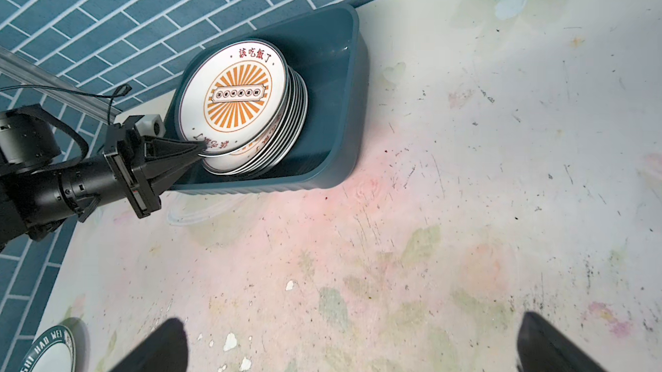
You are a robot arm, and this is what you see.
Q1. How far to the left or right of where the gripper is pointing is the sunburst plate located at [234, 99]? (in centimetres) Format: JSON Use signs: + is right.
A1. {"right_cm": -15.8}

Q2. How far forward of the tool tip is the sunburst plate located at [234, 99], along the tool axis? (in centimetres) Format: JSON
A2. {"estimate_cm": 40.9}

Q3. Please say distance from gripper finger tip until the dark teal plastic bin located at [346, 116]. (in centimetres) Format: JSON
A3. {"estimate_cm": 29.4}

